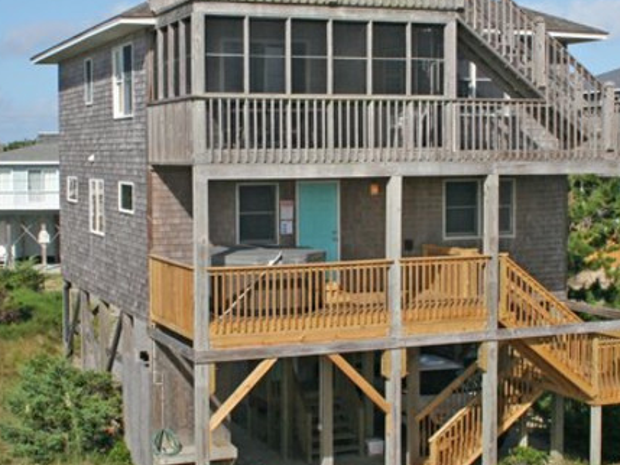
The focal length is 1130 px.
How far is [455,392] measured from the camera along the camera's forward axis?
23195mm

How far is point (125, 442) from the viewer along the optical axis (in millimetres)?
22691

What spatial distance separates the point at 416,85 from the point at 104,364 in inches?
399

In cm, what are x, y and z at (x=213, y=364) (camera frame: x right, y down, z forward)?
(-159, 216, 1862)

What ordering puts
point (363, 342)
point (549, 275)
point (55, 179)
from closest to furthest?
point (363, 342) < point (549, 275) < point (55, 179)

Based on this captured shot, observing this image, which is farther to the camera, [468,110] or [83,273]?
[83,273]

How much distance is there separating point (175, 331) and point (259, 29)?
18.1ft

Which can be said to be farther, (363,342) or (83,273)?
(83,273)

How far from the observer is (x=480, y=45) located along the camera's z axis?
21678mm

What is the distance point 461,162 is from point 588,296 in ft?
33.3

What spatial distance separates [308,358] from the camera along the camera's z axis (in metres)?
24.3

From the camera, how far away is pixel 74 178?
2771cm

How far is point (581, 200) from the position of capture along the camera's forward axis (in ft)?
103

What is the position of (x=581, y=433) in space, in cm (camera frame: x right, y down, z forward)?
(591, 438, 2490)

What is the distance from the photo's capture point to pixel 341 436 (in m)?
23.7

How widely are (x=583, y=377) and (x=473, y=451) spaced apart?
2.50 m

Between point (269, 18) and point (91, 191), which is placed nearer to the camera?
point (269, 18)

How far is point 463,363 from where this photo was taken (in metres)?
24.6

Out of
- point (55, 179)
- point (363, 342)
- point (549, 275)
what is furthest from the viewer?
point (55, 179)

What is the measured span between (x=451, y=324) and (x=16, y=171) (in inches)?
1506

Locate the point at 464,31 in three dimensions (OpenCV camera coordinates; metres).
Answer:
(2.92, -3.81, 21.24)

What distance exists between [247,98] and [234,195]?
369 centimetres

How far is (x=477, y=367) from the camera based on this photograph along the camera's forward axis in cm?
2159
